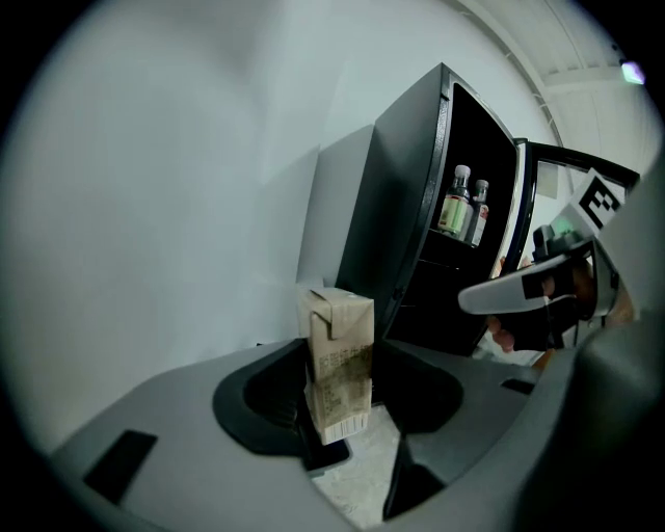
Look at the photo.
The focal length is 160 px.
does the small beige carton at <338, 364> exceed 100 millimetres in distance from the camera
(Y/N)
N.

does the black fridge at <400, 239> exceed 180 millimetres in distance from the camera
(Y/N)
Y.

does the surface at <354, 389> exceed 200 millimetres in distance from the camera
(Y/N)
N.

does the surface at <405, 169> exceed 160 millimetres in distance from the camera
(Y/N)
Y.

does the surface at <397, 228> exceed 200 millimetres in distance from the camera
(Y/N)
Y.

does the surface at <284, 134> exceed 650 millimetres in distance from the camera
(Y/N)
N.

